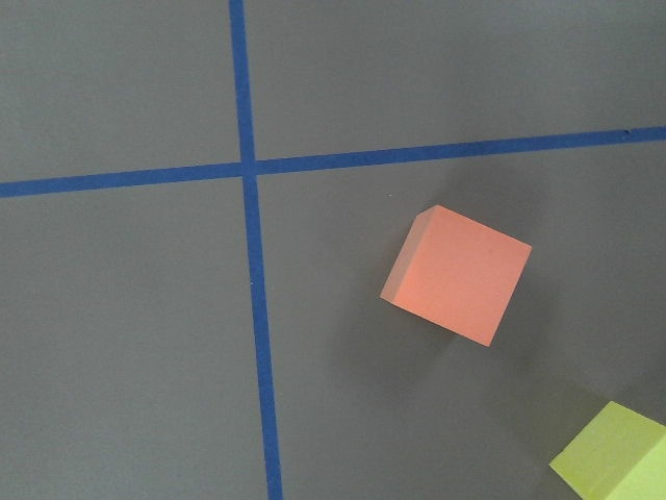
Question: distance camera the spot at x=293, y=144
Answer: Somewhere near 0.334 metres.

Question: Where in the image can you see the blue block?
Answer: I don't see any blue block in this image.

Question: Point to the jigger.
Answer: I don't see the jigger anywhere in the frame.

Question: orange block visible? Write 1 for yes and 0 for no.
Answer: 1

